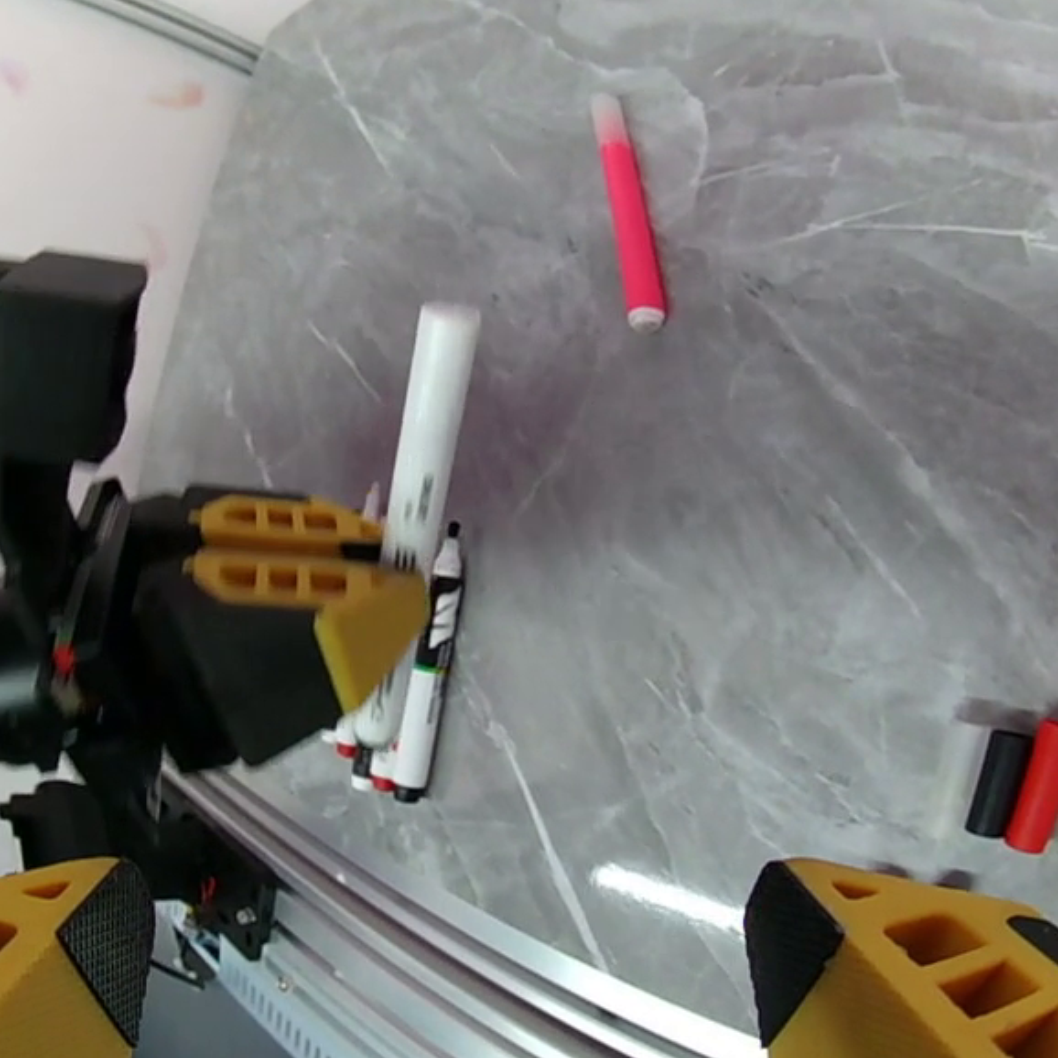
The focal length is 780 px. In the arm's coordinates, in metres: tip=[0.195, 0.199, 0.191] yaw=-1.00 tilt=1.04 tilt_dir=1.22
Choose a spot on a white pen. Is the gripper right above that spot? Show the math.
White pen: at (427, 425)
Spot straight below the gripper: (860, 784)
Error right in the image ≈ -0.076 m
Error up in the image ≈ 0.109 m
Image right, in the arm's axes = (cos(yaw), sin(yaw)) = (cos(-1.00), sin(-1.00)) = (0.540, -0.841)
Image up, in the arm's axes = (-sin(yaw), cos(yaw)) = (0.841, 0.540)
Move = error right × image right + error up × image up = -0.076 × (0.540, -0.841) + 0.109 × (0.841, 0.540) = (0.051, 0.123) m
Target = tip + move = (0.195, 0.199) + (0.051, 0.123) = (0.246, 0.322) m
Length of the move = √(0.051² + 0.123²) = 0.133 m
Lined up (within 0.02 m)? 0.133 ≥ 0.02, so no
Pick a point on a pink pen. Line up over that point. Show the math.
Pink pen: at (630, 213)
Spot straight below the gripper: (860, 784)
Error right in the image ≈ -0.060 m
Error up in the image ≈ 0.236 m
Image right, in the arm's axes = (cos(yaw), sin(yaw)) = (cos(-1.00), sin(-1.00)) = (0.540, -0.841)
Image up, in the arm's axes = (-sin(yaw), cos(yaw)) = (0.841, 0.540)
Move = error right × image right + error up × image up = -0.060 × (0.540, -0.841) + 0.236 × (0.841, 0.540) = (0.166, 0.178) m
Target = tip + move = (0.195, 0.199) + (0.166, 0.178) = (0.361, 0.377) m
Length of the move = √(0.166² + 0.178²) = 0.243 m
Lined up already (within 0.02 m)? 0.243 ≥ 0.02, so no
